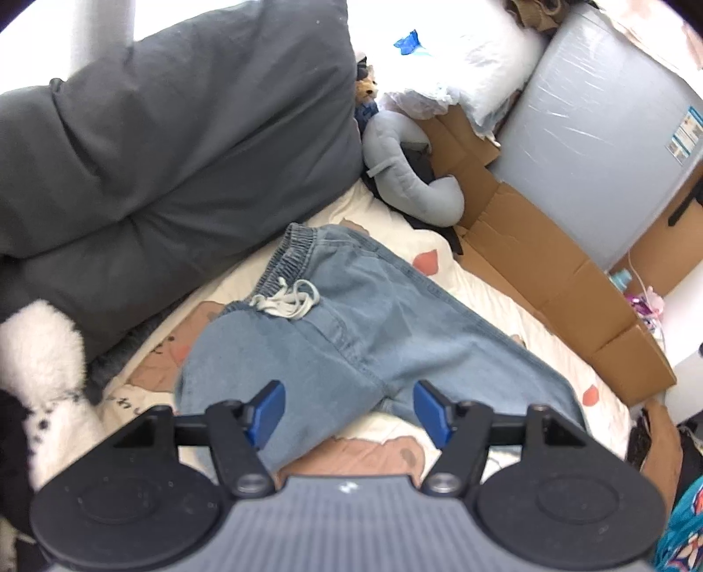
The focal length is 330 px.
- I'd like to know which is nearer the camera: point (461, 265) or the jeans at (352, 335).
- The jeans at (352, 335).
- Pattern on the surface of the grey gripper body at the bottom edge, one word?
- Ridged
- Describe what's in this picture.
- A gripper with two fingers faces a pair of drawstring pants laid on a bear-print sheet, with pillows, a plush toy and an open cardboard box around them.
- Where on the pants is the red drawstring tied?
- The drawstring is white, not red, and it's at the waistband.
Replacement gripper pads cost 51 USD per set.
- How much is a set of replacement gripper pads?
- 51 USD
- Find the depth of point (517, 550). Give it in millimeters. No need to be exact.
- Roughly 36 millimeters.
